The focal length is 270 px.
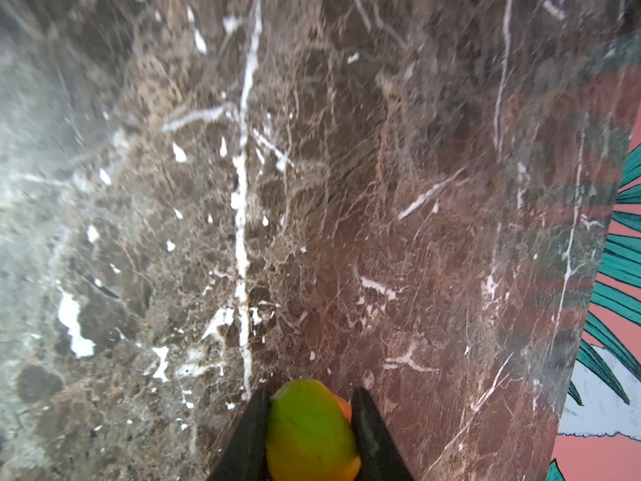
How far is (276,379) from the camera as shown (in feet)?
0.58

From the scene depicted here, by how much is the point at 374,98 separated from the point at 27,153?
191mm

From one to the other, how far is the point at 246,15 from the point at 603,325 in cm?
55.3

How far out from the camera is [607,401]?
1.236 feet

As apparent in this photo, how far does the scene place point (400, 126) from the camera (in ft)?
0.67

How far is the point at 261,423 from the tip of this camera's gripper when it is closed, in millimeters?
16

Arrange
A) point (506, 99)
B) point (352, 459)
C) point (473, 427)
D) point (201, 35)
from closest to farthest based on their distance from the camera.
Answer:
1. point (352, 459)
2. point (201, 35)
3. point (506, 99)
4. point (473, 427)

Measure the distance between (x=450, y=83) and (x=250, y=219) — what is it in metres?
0.19

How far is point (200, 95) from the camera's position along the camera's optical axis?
5.52 inches

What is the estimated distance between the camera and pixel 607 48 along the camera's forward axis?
0.35m

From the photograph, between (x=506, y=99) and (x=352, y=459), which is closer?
(x=352, y=459)

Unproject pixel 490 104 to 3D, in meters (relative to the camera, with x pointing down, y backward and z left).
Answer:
(-0.114, -0.253, -0.152)

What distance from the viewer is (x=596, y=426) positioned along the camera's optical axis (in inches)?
14.89

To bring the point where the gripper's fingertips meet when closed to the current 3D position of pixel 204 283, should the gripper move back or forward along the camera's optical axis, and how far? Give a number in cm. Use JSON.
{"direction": "forward", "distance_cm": 5.6}

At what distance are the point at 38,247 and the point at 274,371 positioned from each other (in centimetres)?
13.7

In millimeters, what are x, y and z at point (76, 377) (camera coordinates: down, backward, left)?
(63, -124, 119)

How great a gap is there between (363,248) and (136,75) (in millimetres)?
161

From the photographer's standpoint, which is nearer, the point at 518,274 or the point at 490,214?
the point at 490,214

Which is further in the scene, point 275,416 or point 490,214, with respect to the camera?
point 490,214

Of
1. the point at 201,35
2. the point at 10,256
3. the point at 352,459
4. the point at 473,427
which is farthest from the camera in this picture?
the point at 473,427

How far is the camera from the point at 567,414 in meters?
0.40

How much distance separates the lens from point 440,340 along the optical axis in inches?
9.91

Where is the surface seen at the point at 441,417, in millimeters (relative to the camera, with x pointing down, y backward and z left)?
(161, -263, -116)

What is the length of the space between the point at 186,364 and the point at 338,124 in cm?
16.6

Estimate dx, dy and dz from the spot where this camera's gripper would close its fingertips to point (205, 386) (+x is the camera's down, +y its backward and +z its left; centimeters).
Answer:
(2.8, -6.1, 6.2)

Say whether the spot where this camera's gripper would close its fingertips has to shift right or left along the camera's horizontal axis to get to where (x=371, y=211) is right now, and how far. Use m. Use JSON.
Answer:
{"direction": "right", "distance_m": 0.042}

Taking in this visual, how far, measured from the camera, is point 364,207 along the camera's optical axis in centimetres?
19.7
